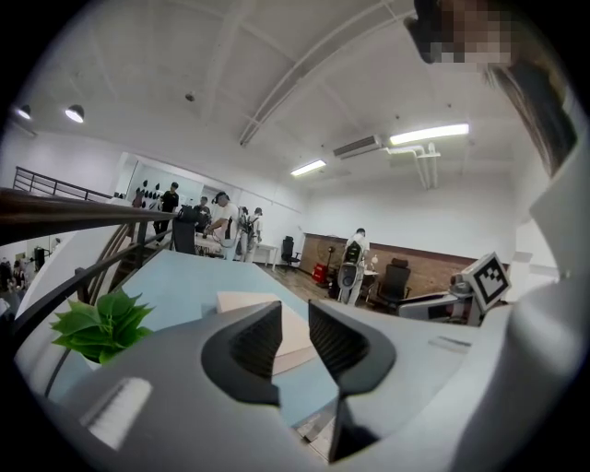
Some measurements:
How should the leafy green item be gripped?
Gently, without crushing the leaves
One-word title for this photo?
Workshop
What is the distance between the camera and the point at (384, 251)? A rough figure will do.
around 9 feet
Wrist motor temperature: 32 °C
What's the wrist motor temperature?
32 °C
Is the point at pixel (241, 302) out past 0.8 feet from the camera?
yes
Report the depth value at the point at (416, 186). A rough figure will do.
around 8 feet
Camera distance of the point at (277, 268)? A rough figure will do.
around 14 feet
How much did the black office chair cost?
I can't tell the chair's price from a photo.
